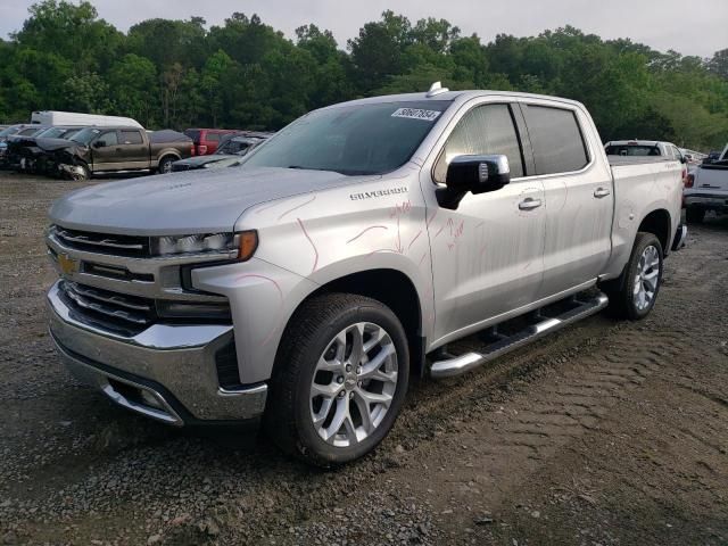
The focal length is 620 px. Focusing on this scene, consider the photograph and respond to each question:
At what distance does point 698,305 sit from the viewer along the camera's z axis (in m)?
6.19

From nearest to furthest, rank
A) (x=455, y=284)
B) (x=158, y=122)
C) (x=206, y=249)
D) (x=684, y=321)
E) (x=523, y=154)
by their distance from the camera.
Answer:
(x=206, y=249) → (x=455, y=284) → (x=523, y=154) → (x=684, y=321) → (x=158, y=122)

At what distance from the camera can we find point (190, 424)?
8.63ft

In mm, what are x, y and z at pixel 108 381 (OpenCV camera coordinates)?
(-1156, 492, 2807)

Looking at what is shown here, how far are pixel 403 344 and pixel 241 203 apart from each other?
3.59 ft

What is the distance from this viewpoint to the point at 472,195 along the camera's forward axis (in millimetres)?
3436

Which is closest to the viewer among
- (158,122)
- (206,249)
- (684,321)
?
(206,249)

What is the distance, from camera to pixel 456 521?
8.71 ft

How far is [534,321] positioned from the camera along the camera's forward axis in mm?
4402

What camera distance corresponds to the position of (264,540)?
2508 mm

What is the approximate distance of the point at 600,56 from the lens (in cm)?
6300

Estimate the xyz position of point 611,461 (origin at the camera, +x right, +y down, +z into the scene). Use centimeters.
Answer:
(126, 96, 316)

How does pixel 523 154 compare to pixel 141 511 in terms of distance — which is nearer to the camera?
pixel 141 511

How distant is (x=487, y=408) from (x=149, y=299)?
210 centimetres

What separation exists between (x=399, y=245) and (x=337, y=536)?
1.35 meters

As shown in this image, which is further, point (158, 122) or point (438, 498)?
point (158, 122)

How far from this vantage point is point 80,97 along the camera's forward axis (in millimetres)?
69000

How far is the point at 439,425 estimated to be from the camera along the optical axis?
3.49m

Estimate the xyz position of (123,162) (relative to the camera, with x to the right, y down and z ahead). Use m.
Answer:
(-7.62, -3.51, 19.64)

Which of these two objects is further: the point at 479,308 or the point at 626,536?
the point at 479,308

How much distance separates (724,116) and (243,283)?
7116cm

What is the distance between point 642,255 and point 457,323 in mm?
2599

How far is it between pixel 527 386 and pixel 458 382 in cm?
45
